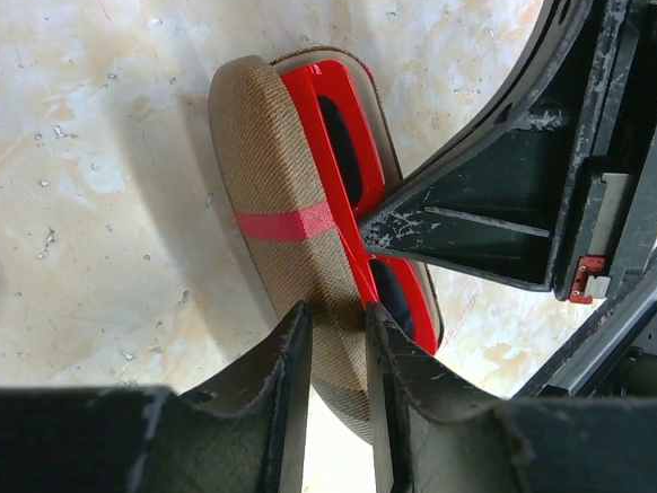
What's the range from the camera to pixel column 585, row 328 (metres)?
0.38 metres
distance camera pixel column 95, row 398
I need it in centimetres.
3 centimetres
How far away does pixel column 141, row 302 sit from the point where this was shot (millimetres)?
178 millimetres
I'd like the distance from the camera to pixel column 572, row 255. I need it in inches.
6 inches
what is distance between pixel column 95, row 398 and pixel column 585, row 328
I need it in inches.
17 inches
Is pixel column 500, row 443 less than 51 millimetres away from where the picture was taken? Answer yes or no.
yes
